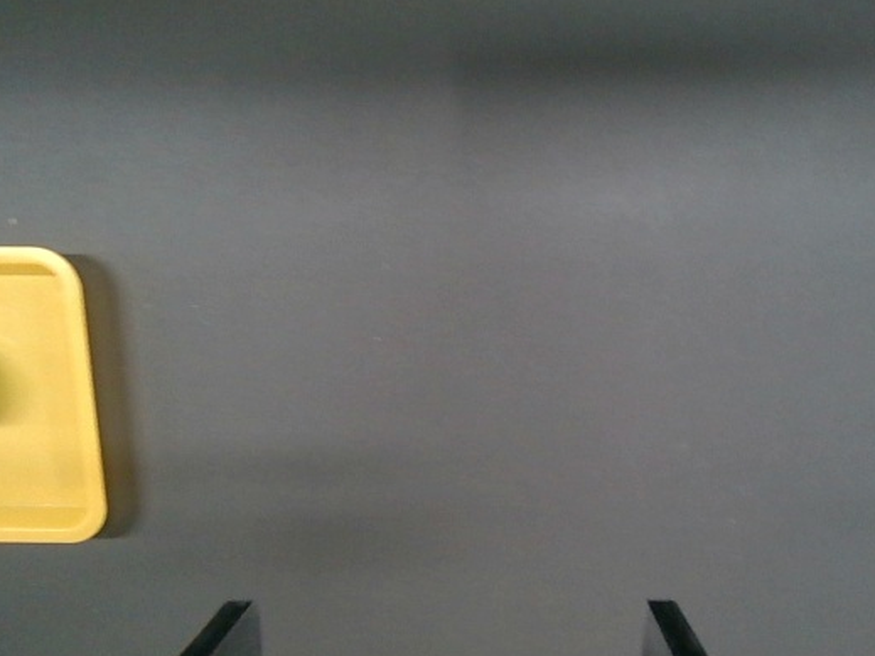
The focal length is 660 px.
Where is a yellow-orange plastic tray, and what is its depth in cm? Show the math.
Location: (22, 459)
Edges: (21, 248), (21, 540)
Apparent size = 540 - 248 = 292 px
Physical size ≈ 26.3 cm
Distance from the camera = focal length * physical size / apparent size = 660 * 26.3 / 292 = 59.4 cm
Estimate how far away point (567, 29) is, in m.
0.530
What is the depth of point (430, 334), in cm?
57.8
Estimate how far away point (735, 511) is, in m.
0.605
